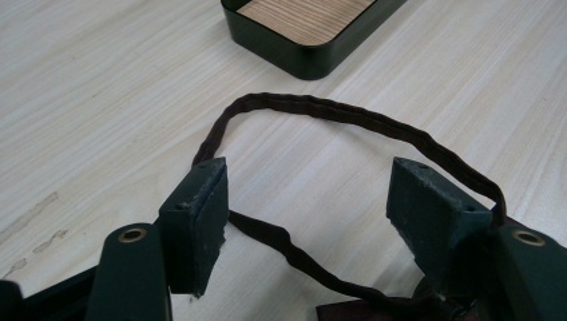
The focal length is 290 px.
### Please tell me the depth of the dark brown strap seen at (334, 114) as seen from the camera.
0.189 m

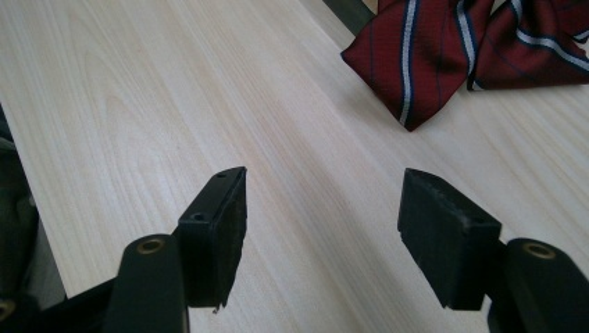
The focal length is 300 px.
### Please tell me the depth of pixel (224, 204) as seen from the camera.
0.080 m

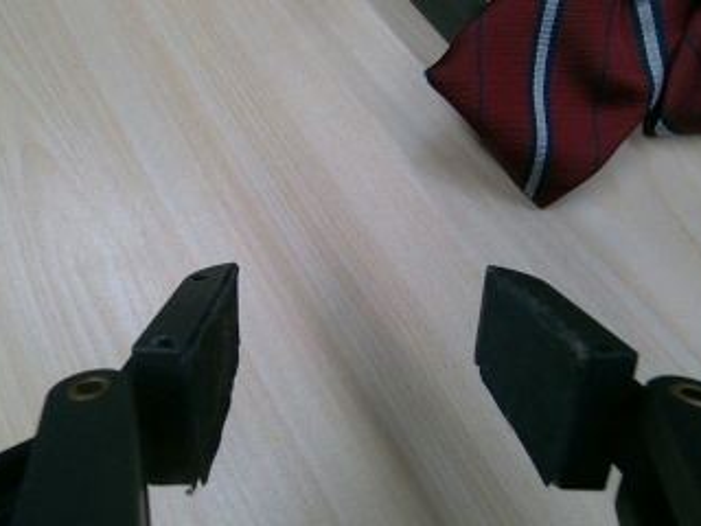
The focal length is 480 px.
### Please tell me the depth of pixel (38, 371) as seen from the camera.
0.160 m

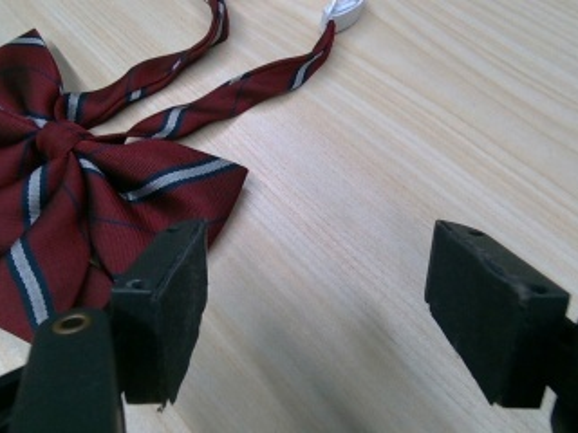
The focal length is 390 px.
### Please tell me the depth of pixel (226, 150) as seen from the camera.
0.152 m

